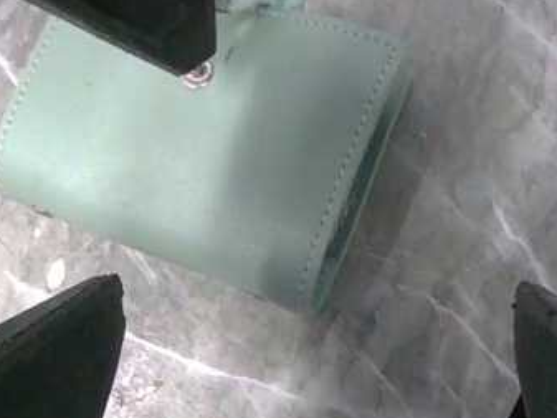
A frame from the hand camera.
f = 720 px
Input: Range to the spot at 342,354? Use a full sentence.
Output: From the viewpoint of this photo, the spot at 342,354 is 0.19 metres away.
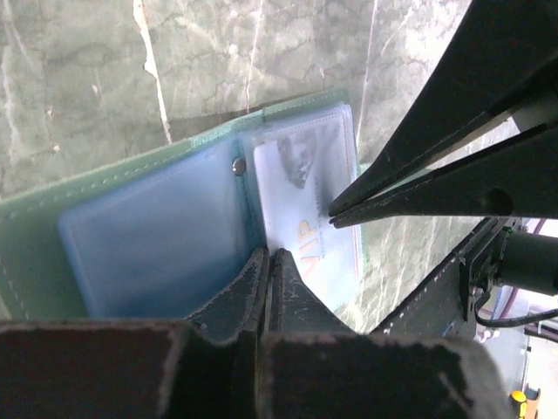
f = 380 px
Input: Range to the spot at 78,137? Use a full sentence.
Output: From the viewpoint of this photo, the spot at 78,137 is 0.11 metres away.
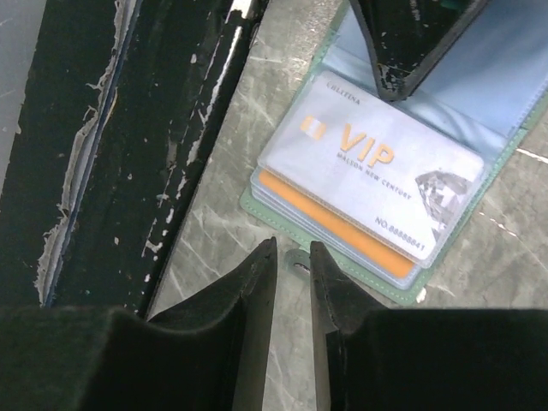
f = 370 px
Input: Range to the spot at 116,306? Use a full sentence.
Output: From the viewpoint of this photo, the spot at 116,306 is 0.24 metres away.
